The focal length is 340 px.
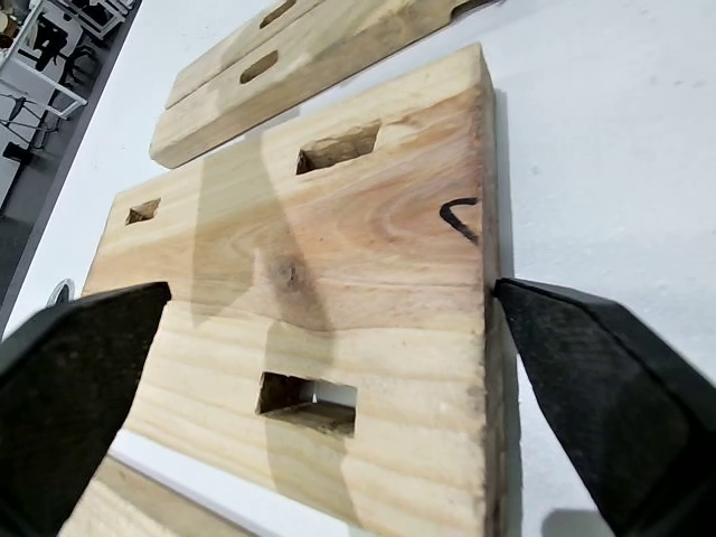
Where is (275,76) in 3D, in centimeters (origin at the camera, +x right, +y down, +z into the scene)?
(-4.1, -10.8, 18.1)

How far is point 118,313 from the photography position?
75mm

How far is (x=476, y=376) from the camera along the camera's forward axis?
0.265 ft

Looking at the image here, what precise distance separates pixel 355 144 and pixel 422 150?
1.35 inches

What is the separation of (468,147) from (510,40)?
71 millimetres

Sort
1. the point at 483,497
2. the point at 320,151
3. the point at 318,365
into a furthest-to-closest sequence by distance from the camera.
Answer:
1. the point at 320,151
2. the point at 318,365
3. the point at 483,497

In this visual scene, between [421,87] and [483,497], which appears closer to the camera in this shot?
[483,497]

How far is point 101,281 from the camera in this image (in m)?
0.20

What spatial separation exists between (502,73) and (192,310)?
0.16 meters

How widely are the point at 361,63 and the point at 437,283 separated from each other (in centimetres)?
13.5

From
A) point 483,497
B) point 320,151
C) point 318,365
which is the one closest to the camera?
point 483,497

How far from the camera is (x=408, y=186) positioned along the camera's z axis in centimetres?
10.5

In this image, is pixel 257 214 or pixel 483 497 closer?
pixel 483 497

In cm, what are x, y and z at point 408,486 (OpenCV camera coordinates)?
(1.4, 5.0, 8.2)

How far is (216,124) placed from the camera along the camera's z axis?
0.21 m

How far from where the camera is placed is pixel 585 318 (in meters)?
0.06

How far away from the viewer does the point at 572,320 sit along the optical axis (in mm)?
65

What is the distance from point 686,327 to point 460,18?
150 millimetres

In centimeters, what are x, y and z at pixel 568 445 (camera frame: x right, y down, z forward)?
(4.4, 3.3, 6.8)

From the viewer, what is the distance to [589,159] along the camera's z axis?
106 mm

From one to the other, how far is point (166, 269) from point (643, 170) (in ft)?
0.63

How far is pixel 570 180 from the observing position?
0.11 m

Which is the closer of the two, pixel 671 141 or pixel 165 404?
pixel 671 141
